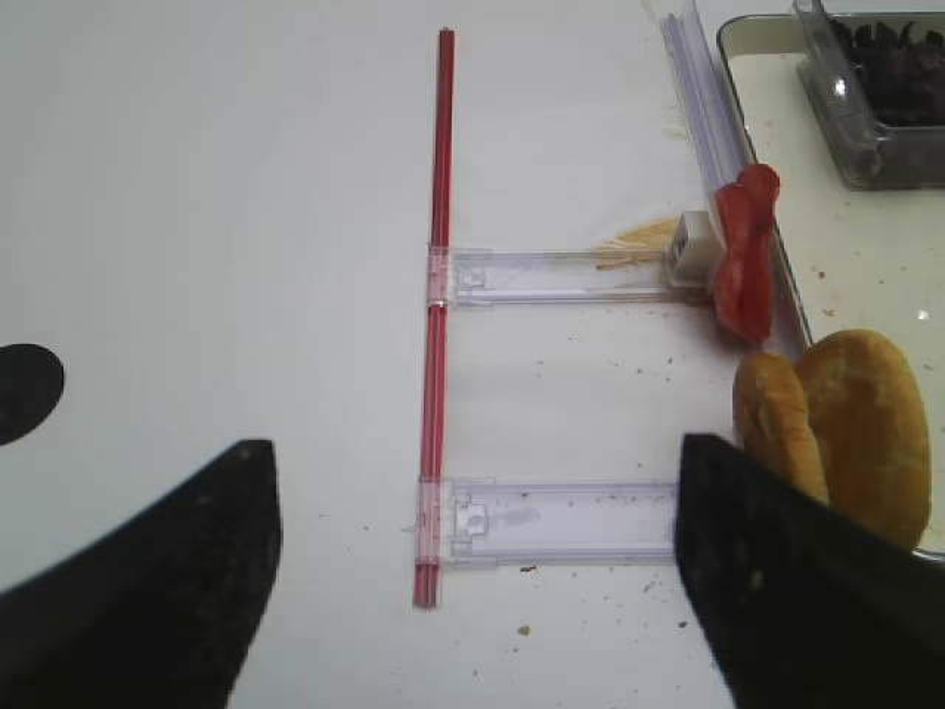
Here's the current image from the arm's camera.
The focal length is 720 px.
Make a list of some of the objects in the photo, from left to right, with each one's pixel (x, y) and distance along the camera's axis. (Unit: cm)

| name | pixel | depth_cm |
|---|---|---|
| black round disc | [31, 377] | 37.9 |
| red stick | [433, 418] | 36.1 |
| clear plastic rail | [458, 276] | 40.9 |
| clear plastic rail | [461, 522] | 33.2 |
| clear plastic rail | [712, 124] | 47.0 |
| brown bread slice | [770, 401] | 26.6 |
| white tray | [858, 259] | 40.7 |
| brown bread slice | [864, 402] | 27.0 |
| clear plastic container | [868, 152] | 41.6 |

